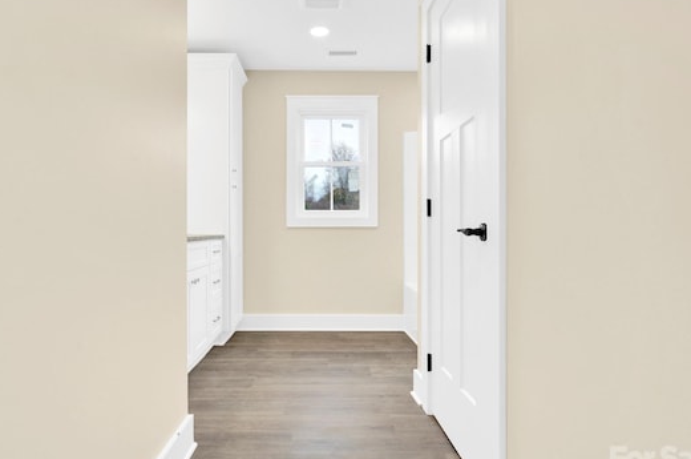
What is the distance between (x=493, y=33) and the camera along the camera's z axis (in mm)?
1469

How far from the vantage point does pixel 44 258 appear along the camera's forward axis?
84cm

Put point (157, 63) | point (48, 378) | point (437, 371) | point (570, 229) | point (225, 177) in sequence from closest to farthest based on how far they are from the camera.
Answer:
1. point (48, 378)
2. point (570, 229)
3. point (157, 63)
4. point (437, 371)
5. point (225, 177)

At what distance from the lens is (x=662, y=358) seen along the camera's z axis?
2.54 feet

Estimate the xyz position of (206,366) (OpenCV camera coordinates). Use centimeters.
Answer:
(-89, 87, 307)

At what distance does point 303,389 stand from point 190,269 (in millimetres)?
922

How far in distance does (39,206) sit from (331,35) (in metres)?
3.22

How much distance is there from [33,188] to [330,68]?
12.7 ft

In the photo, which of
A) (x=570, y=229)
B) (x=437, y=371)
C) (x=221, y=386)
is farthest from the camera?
(x=221, y=386)

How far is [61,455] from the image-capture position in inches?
34.9

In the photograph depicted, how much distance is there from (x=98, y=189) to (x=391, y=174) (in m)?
3.60

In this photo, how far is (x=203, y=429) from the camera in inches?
79.8

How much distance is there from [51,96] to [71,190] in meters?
0.18

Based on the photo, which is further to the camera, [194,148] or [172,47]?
[194,148]

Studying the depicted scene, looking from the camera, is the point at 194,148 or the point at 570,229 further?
the point at 194,148

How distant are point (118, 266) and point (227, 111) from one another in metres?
2.89

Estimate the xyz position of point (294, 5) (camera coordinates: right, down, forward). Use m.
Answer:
(-0.34, -1.45, 3.23)

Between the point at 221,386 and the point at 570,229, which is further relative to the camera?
the point at 221,386

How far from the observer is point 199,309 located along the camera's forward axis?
2.99 meters

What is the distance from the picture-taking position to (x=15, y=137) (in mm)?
763

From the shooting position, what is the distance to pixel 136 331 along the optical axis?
1286 millimetres

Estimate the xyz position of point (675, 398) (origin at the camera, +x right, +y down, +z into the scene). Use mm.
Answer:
(488, 251, 747)

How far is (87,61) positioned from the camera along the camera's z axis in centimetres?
101
